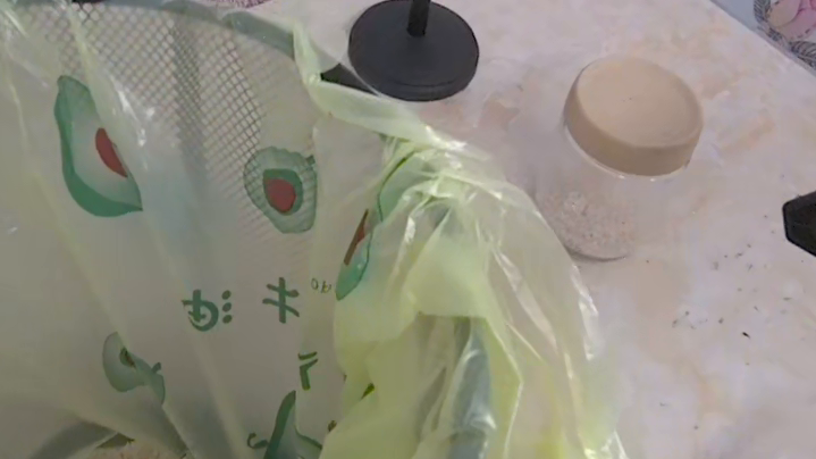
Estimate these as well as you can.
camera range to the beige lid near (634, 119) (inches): 18.4
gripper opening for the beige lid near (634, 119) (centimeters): 8.1
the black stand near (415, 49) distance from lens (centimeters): 64.3
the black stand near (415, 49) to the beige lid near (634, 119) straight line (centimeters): 22.5
